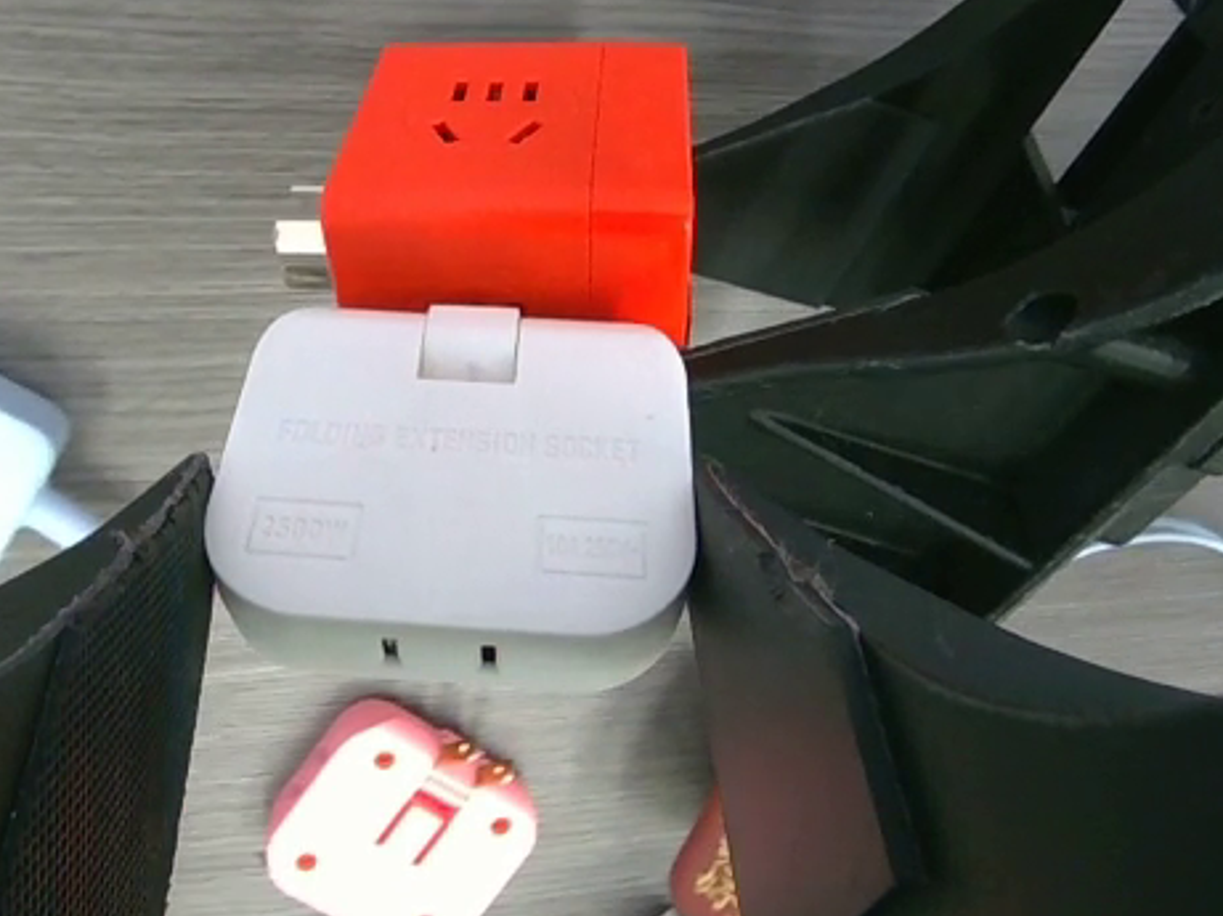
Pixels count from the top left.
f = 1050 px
<question>Using a depth slice that isolates whichever of the orange cube socket and the pink plug is nearer, would the slice exclude the pink plug? Answer in JSON.</question>
<answer>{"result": "yes"}</answer>
<question>Which side edge of the frame is the pink plug closest to: right or left? Answer in JSON.</question>
<answer>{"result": "left"}</answer>
<question>In a camera frame with z pointing forward, is the z-offset from the white adapter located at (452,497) to the pink plug positive or negative? Answer in JSON.</question>
<answer>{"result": "positive"}</answer>
